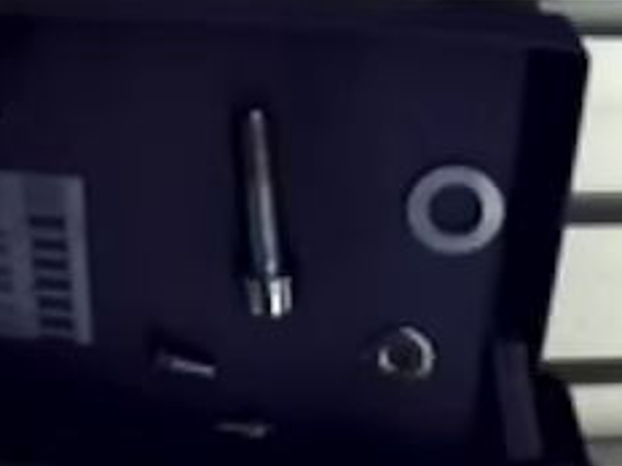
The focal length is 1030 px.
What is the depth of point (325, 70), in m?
0.236
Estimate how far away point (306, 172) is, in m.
0.248
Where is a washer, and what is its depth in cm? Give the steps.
Position in the image: (449, 178)
Opposite edges: (408, 208), (505, 208)
Size in the image = 505 − 408 = 97 px
Physical size ≈ 2.3 cm
Depth = focal length × physical size / size in the image = 1030 × 2.3 / 97 = 24.4 cm
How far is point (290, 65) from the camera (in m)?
0.236
